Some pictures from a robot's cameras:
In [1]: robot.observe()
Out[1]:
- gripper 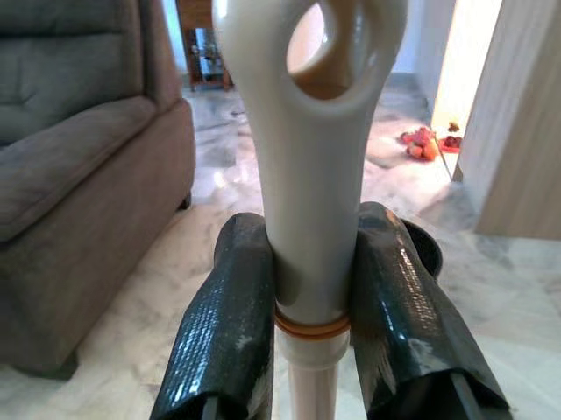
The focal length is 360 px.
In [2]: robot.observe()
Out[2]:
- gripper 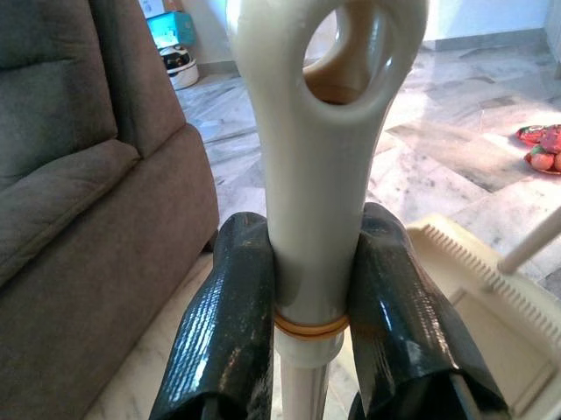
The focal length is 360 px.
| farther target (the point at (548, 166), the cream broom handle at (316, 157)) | point at (548, 166) |
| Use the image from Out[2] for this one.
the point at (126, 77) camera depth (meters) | 0.803 |
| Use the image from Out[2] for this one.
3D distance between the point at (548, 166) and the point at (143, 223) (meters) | 1.245 |
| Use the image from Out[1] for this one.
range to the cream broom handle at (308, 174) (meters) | 0.066 |
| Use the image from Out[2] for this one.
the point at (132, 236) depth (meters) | 0.801 |
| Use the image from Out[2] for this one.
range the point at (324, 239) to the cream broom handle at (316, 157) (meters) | 0.019 |
